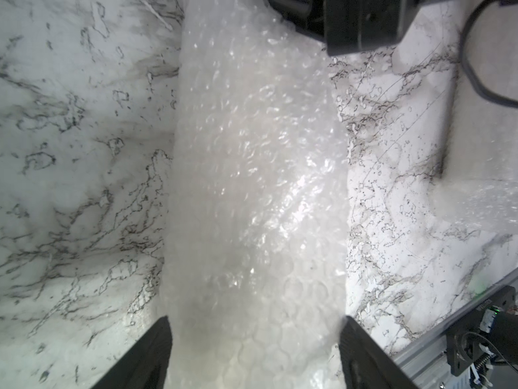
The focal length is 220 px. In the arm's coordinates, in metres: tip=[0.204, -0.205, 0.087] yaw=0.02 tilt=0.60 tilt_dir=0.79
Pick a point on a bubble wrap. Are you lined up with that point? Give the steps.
Bubble wrap: pixel (498, 189)
Spot straight below the gripper: (203, 268)
Offset right in the image ~ 0.295 m
Offset up in the image ~ 0.053 m
Image right, in the arm's axes = (cos(yaw), sin(yaw)) = (cos(0.02), sin(0.02)) = (1.000, 0.020)
Image up, in the arm's axes = (-sin(yaw), cos(yaw)) = (-0.020, 1.000)
Move = offset right * image right + offset up * image up = 0.295 * (1.000, 0.020) + 0.053 * (-0.020, 1.000) = (0.294, 0.059) m
Goal = tip + move = (0.204, -0.205) + (0.294, 0.059) = (0.498, -0.146) m
Distance to move = sqrt(0.294**2 + 0.059**2) = 0.300 m
Lined up (within 0.02 m)? 0.300 >= 0.02, so no
